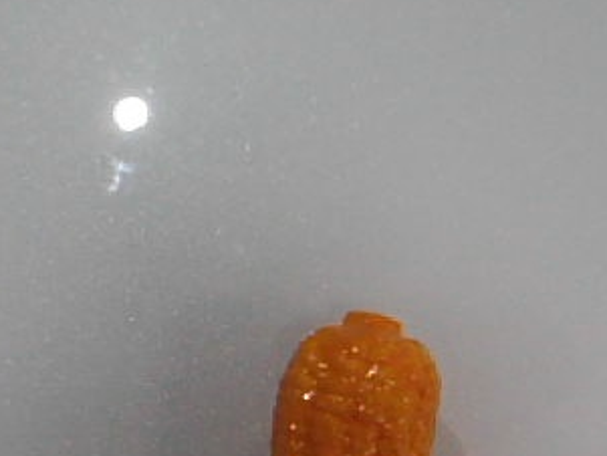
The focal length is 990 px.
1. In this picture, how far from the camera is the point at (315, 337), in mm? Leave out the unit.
273
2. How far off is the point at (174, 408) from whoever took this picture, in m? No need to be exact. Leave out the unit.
0.30
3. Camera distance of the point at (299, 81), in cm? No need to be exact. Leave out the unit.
34
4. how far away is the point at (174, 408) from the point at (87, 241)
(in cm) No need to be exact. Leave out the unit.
6
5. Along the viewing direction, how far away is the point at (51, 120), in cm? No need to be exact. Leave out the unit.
34
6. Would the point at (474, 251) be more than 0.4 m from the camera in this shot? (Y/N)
N
